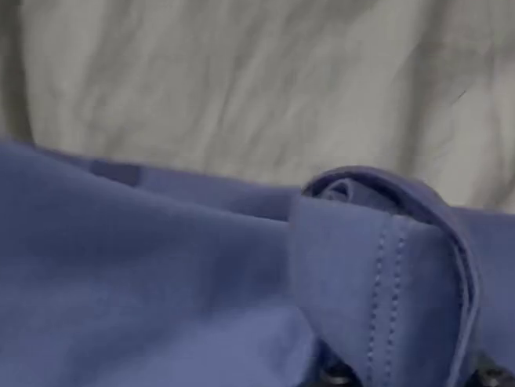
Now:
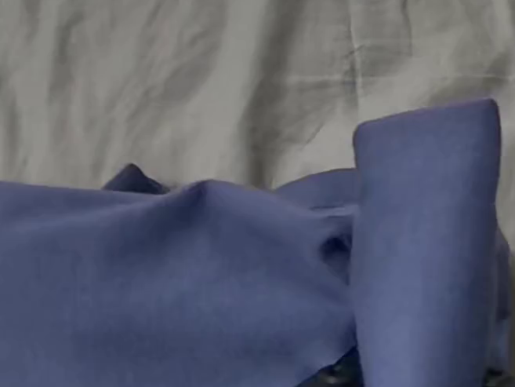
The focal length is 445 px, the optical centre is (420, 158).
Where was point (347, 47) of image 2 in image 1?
[489, 26]
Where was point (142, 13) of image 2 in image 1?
out of view
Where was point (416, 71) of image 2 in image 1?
out of view
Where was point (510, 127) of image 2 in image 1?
out of view
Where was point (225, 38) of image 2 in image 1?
out of view
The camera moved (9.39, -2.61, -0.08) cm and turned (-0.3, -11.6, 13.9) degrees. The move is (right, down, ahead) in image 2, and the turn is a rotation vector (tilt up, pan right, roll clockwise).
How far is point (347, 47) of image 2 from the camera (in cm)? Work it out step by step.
Same point in image 1: (489, 26)
Lens distortion: small
Corrected for the turn = (489, 26) rotated by (0.3, 11.6, -13.9) degrees = (548, -7)
Parallax in x = 548 - 347 = 201 px
Pixels from centre = 548 - 420 = 128 px
Depth = (focal length × move right - pixels from centre × move ahead) / parallax = (445 × 9.39 - 128 × (-0.08)) / 201 = (4178.55 - (-10.24)) / 201 = 4188.79 / 201 = 20.8 cm
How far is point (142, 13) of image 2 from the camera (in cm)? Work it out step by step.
Same point in image 1: out of view, so can't triangulate
Estimated depth ≈ 17.6 cm
